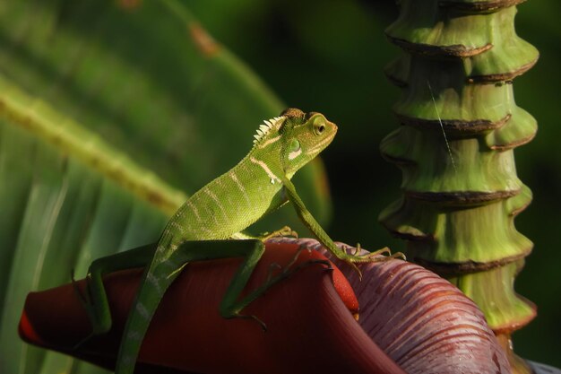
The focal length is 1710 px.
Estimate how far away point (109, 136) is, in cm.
102.8
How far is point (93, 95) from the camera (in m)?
1.035
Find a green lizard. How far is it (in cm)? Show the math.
Pixel: (220, 227)
Endpoints: (93, 332), (335, 127)
Size in the image = sqrt((335 - 93)^2 + (332 - 127)^2) = 317 px
True size ≈ 14.5 cm
Depth = focal length * true size / size in the image = 1710 * 14.5 / 317 = 78.2 cm
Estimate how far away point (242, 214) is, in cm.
80.3
